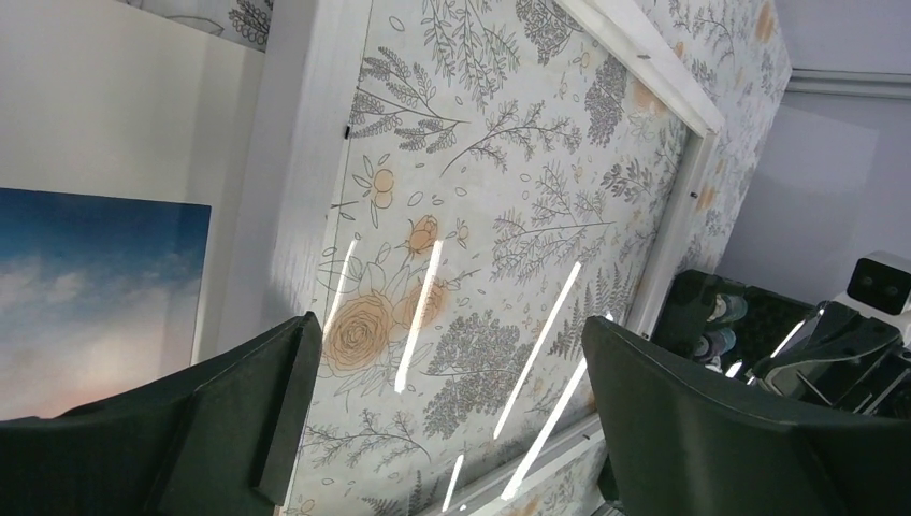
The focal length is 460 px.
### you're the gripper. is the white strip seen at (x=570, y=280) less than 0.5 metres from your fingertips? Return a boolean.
true

